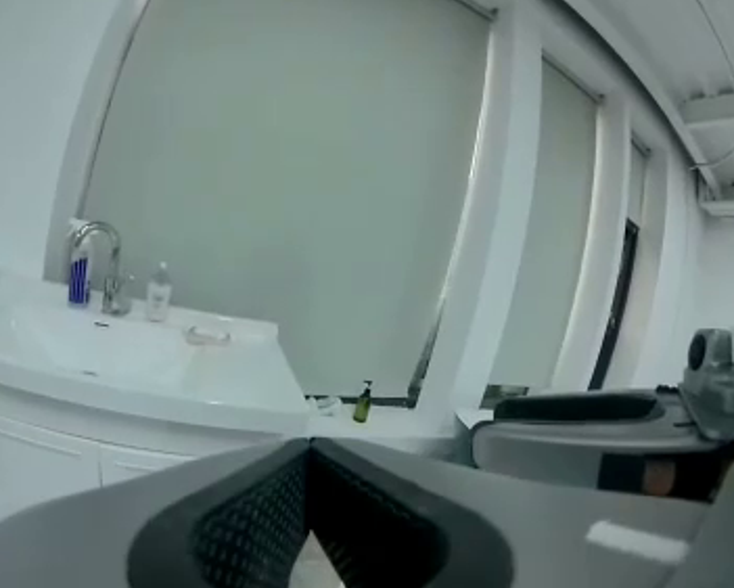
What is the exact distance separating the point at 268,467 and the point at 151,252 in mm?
1124

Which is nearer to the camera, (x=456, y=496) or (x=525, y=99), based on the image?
(x=456, y=496)

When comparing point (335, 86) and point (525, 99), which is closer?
point (335, 86)

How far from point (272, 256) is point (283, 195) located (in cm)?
22.9

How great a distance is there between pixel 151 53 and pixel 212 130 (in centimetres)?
39.1

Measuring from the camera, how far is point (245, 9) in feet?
2.973

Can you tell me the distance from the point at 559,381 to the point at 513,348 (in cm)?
52.7

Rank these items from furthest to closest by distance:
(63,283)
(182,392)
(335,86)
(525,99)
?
(525,99), (335,86), (63,283), (182,392)

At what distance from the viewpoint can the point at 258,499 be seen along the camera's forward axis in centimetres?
7.1

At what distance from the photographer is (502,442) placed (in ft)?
0.398

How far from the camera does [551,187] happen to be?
5.401 ft

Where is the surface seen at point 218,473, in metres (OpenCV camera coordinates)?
(-0.039, 0.050, 0.074)

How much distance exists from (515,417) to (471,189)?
142.5 centimetres

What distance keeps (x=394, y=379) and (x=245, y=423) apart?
1.037 meters

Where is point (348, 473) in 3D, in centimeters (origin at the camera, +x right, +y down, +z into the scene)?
(-0.4, 5.2, 8.4)

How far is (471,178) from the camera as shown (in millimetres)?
1436

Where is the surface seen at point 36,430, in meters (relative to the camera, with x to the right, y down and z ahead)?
(-0.580, 0.253, 0.355)

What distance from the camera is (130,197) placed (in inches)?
34.17

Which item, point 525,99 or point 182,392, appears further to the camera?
point 525,99

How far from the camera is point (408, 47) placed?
1.210m

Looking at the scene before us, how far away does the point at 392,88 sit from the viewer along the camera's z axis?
47.60 inches

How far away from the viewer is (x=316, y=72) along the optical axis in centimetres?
106.8

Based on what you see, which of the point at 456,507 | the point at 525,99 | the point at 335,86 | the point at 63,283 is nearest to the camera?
the point at 456,507
